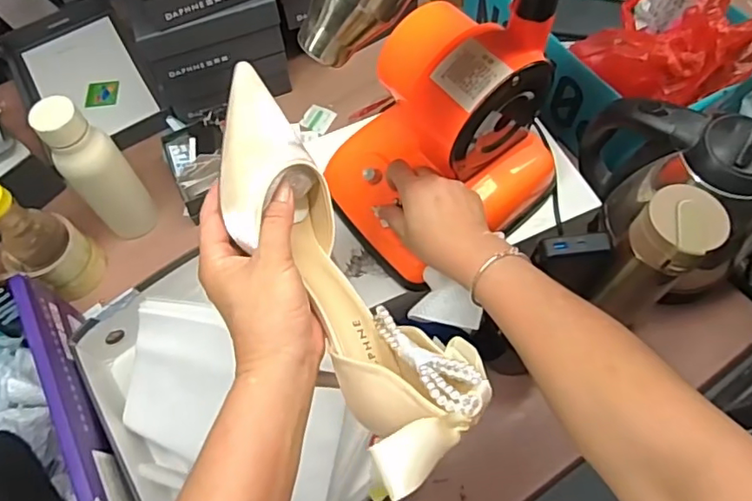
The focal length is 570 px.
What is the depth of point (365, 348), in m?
0.323
